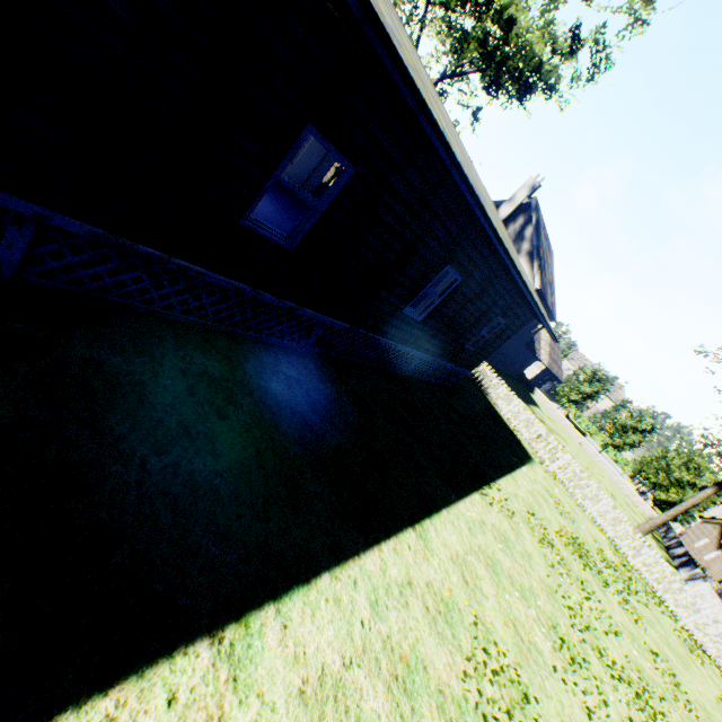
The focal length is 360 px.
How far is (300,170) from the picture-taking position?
51.6 ft

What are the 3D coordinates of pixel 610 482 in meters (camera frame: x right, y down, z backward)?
(25.37, 12.31, -36.66)

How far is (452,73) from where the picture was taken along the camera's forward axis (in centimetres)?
2630

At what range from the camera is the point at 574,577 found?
10.4 m

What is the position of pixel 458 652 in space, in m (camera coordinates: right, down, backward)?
(1.37, 4.11, -5.08)

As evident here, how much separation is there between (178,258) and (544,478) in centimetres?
1729

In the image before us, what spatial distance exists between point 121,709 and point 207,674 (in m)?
0.63

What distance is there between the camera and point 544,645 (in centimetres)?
675

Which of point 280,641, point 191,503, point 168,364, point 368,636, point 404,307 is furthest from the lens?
point 404,307

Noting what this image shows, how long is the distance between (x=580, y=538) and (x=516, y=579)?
314 inches

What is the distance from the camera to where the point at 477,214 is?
5.71 m

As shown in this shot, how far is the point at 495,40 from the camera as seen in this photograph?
23.9m

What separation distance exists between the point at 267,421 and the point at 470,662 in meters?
4.53

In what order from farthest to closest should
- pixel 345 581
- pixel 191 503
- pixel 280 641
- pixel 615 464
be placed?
pixel 615 464
pixel 345 581
pixel 191 503
pixel 280 641

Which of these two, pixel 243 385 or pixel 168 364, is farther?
pixel 243 385

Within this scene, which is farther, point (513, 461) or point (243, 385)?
point (513, 461)

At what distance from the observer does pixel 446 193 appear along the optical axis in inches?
267

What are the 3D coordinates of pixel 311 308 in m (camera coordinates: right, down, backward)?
(-0.99, -1.06, -7.28)

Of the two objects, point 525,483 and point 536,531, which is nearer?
point 536,531

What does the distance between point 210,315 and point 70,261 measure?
2073 millimetres

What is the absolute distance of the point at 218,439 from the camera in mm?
4742

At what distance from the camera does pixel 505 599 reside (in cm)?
695

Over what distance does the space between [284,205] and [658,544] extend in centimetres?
3655
